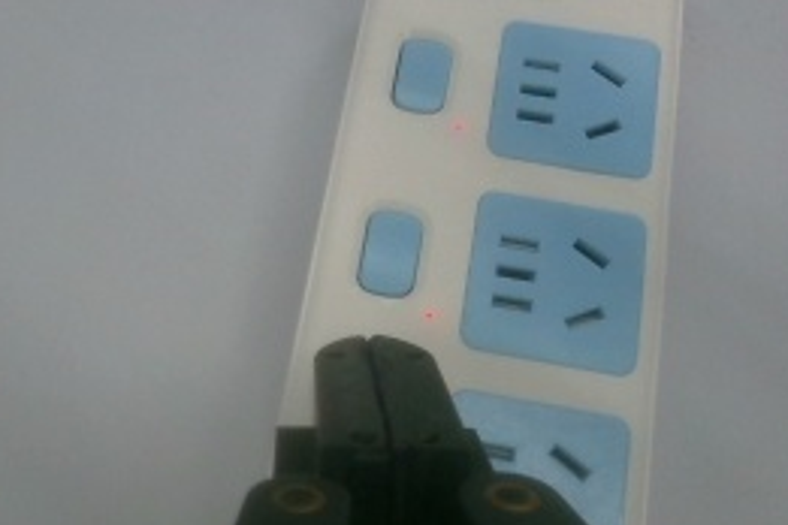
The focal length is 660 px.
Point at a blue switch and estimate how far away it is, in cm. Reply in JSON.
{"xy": [387, 254], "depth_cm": 13.6}
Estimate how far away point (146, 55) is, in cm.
18.1
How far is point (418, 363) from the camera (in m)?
0.099
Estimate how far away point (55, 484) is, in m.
0.154
